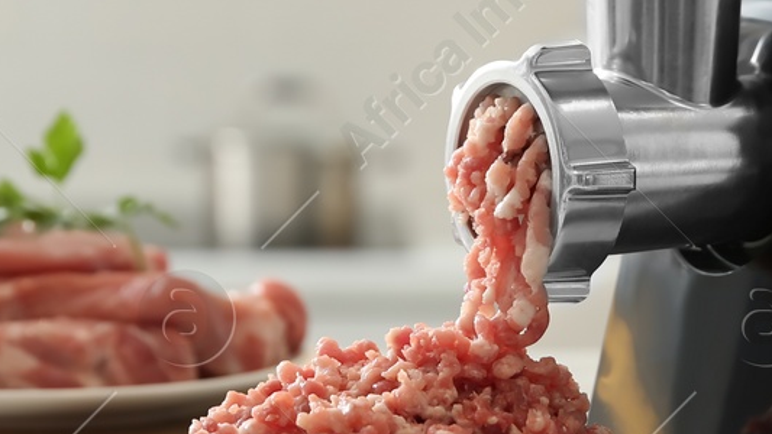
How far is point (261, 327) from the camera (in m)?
1.17
